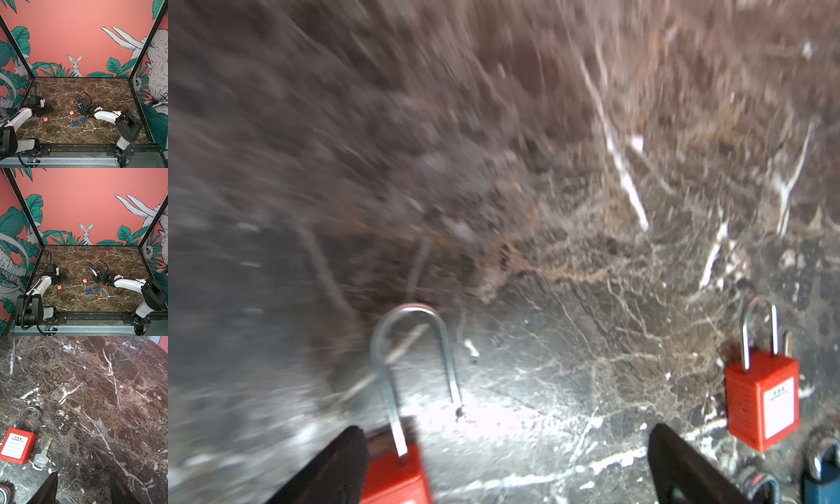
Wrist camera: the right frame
Q: Operator here: in the gripper camera, should I jog up or down to aim at the red padlock seen at column 396, row 494? Reply in plain English.
A: Direction: down.
Q: The red padlock seen at column 396, row 494 is on the left or the right of the end effector? Reply in plain English.
A: The answer is left.
Q: Work out how far the red padlock seen at column 396, row 494 is from the camera's viewpoint. Roughly is fine. Reply in plain English.
A: I'd estimate 12 centimeters.
